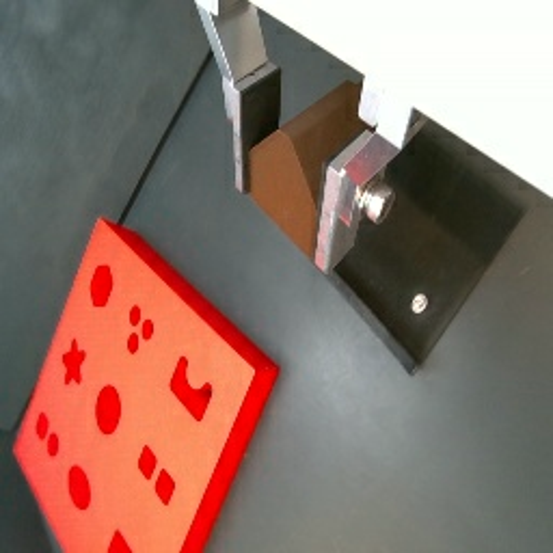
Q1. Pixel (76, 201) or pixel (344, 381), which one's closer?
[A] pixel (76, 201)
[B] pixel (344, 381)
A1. B

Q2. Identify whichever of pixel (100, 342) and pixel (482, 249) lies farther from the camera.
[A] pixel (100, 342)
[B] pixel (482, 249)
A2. A

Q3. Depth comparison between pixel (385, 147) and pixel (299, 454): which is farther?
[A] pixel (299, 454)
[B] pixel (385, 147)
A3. A

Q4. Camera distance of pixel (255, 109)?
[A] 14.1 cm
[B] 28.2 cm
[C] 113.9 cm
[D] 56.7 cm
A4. A

